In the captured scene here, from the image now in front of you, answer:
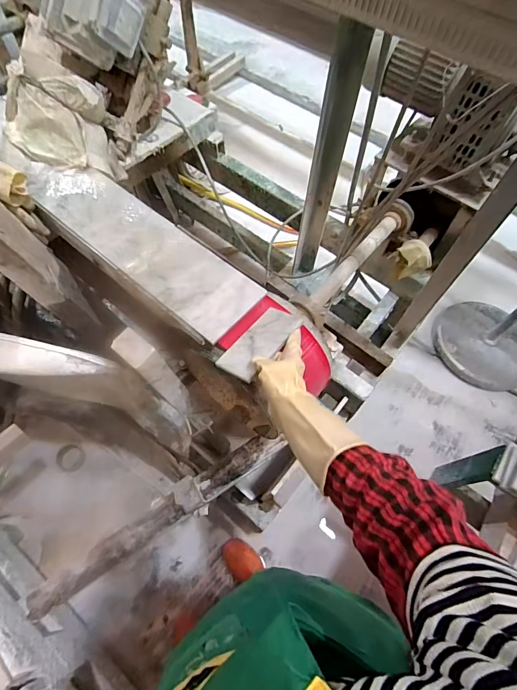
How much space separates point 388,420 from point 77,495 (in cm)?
113.2

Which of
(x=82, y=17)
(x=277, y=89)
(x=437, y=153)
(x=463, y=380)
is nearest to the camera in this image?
(x=437, y=153)

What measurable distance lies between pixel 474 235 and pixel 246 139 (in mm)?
1808

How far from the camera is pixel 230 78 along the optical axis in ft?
7.644

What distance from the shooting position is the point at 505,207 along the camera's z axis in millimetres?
633

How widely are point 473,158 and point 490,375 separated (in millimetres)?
921

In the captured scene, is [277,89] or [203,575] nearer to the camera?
[203,575]

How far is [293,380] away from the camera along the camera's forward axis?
0.501 meters

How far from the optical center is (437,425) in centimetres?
138.2

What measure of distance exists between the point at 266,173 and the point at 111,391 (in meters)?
1.534

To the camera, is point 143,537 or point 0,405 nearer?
point 143,537

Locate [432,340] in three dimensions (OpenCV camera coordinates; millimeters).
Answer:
(720, -19, 1507)

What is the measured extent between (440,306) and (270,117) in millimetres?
1689

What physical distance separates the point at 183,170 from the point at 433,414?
5.140 feet

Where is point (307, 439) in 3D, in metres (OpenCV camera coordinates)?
(0.059, 0.112, 0.436)

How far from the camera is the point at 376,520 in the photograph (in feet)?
1.145

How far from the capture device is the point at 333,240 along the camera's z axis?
1.170 meters

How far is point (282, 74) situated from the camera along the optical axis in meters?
2.396

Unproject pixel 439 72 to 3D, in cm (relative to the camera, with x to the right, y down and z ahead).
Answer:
(39.5, -59.5, 79.6)

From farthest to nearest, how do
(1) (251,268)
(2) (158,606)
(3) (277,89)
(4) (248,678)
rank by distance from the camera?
1. (3) (277,89)
2. (1) (251,268)
3. (2) (158,606)
4. (4) (248,678)

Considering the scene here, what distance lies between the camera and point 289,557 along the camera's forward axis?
1.113 meters

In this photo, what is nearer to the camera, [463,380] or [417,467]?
[417,467]

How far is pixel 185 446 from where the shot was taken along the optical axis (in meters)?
1.027
